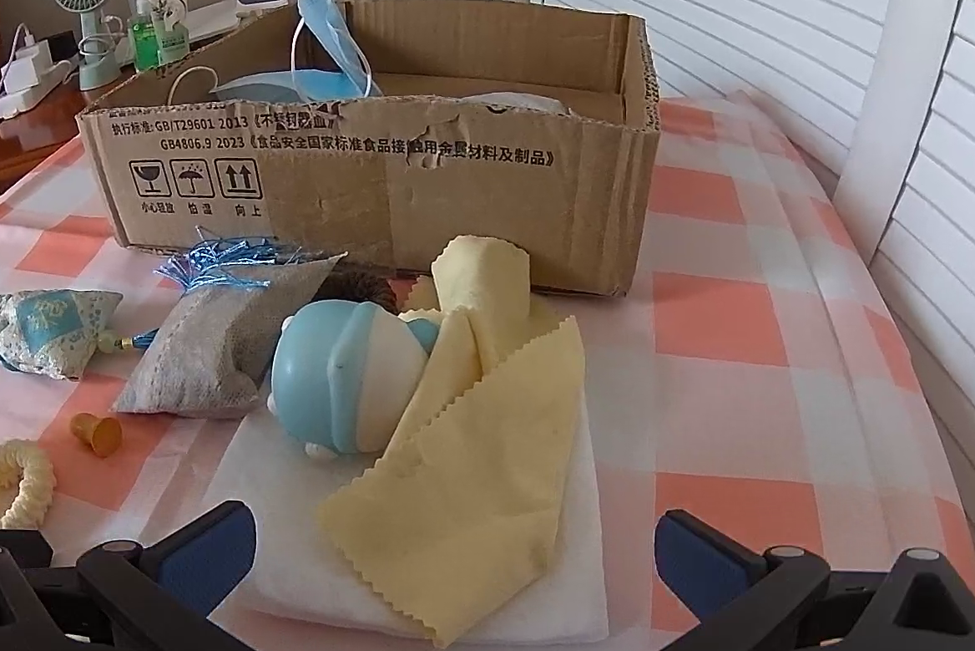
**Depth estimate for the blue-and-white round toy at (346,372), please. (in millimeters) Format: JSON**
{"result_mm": 163}

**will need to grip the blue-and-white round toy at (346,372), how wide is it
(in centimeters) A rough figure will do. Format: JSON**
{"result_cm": 4}

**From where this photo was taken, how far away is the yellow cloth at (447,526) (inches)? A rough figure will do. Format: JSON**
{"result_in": 6}

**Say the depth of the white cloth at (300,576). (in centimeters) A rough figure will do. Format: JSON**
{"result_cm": 15}

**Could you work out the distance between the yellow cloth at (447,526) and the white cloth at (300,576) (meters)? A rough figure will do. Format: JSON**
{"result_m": 0.04}

